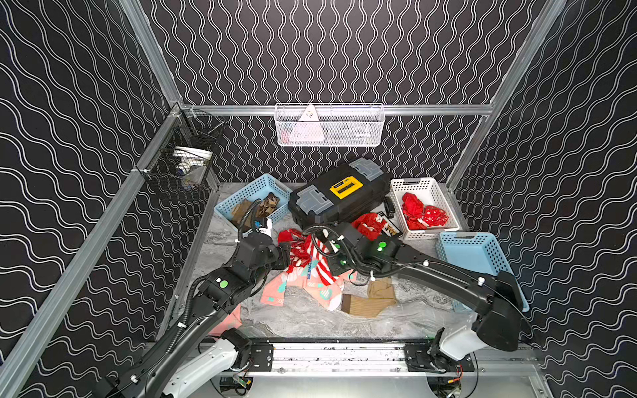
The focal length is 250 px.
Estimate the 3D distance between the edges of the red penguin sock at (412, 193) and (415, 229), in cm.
15.6
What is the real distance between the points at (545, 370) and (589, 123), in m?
0.69
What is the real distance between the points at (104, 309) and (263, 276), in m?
0.42
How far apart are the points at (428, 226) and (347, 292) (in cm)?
43.9
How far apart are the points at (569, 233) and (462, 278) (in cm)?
43.1
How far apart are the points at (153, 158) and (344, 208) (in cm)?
64.6
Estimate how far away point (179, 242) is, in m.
0.97
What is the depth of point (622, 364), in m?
0.53
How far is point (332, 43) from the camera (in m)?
0.81
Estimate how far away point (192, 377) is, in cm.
52.1
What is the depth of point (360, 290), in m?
0.90
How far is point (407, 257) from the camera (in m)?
0.51
